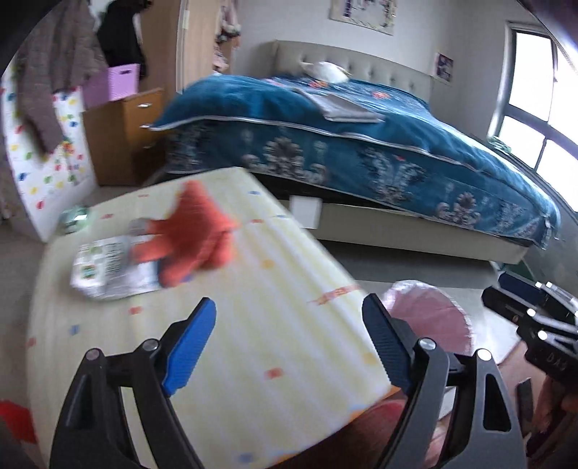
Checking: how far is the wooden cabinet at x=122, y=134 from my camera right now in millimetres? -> Roughly 909 millimeters.
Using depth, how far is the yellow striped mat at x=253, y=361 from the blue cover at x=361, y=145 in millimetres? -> Straight line: 507 millimeters.
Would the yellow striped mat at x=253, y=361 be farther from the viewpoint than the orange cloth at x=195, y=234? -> no
